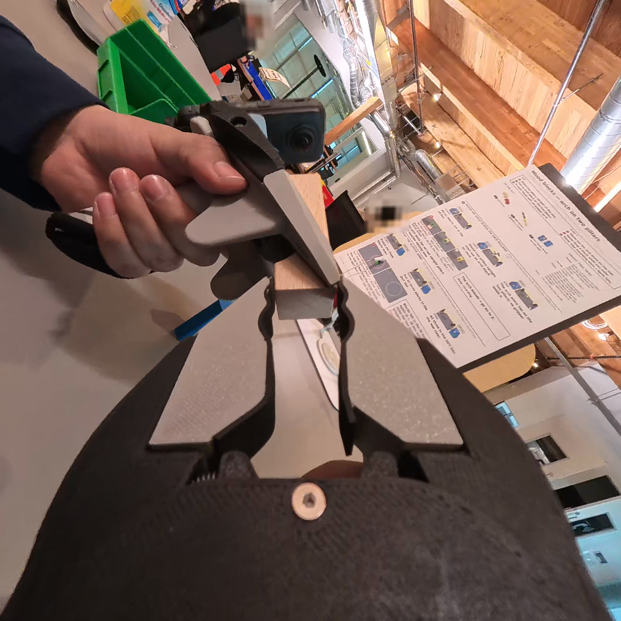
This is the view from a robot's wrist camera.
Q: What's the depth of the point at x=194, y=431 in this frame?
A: 65 mm, roughly.
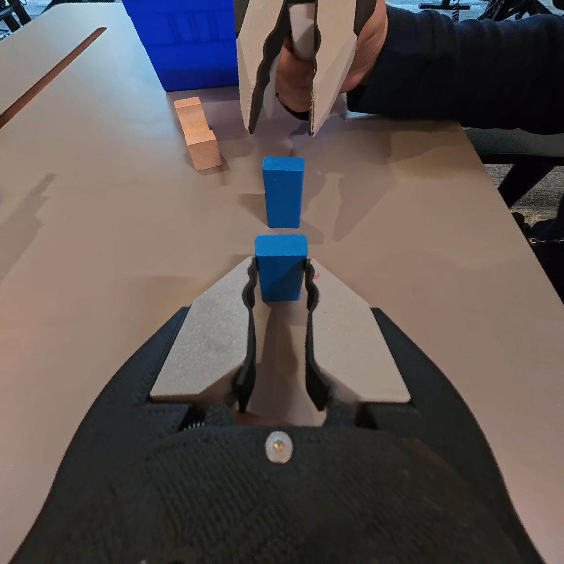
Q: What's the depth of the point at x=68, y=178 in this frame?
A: 255 mm, roughly.
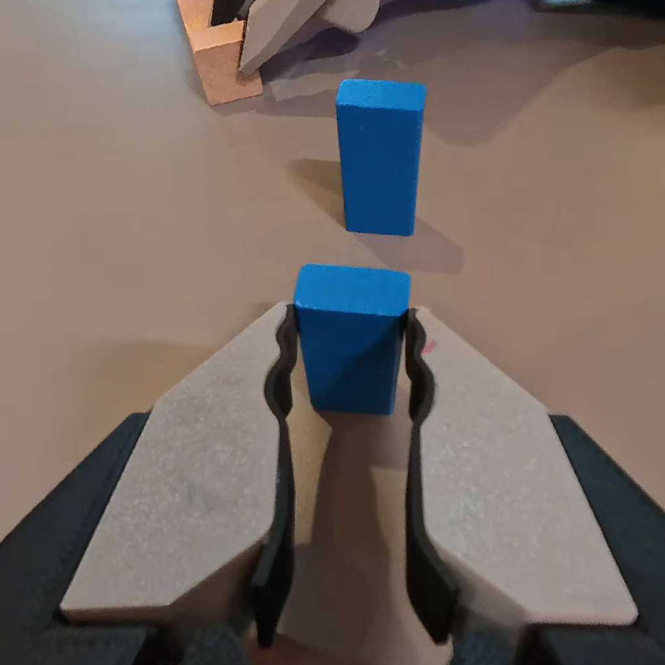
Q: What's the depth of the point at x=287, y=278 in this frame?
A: 219 mm, roughly.
